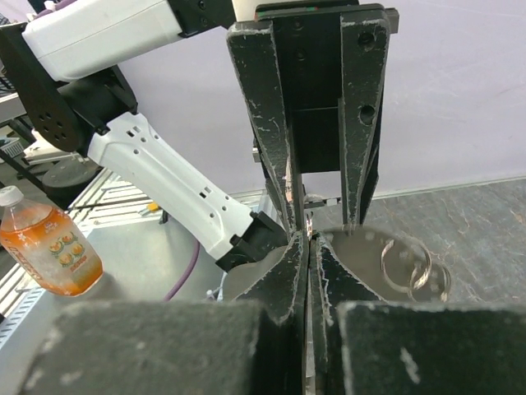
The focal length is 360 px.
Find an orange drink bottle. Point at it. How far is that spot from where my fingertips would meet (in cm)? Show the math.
Where the fingertips would meet: at (310, 238), depth ≈ 15.0 cm
Orange drink bottle: at (45, 243), depth ≈ 53.6 cm
Forward = object depth - fingertip depth = 53.6 - 15.0 = 38.6 cm
Right of the fingertips ≈ -40.7 cm
Down from the fingertips ≈ 5.1 cm
Total distance = √(forward² + right² + down²) = √(38.6² + (-40.7)² + 5.1²) = 56.3 cm
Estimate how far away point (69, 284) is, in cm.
58.0
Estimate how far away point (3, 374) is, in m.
0.50
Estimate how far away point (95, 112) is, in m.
0.37
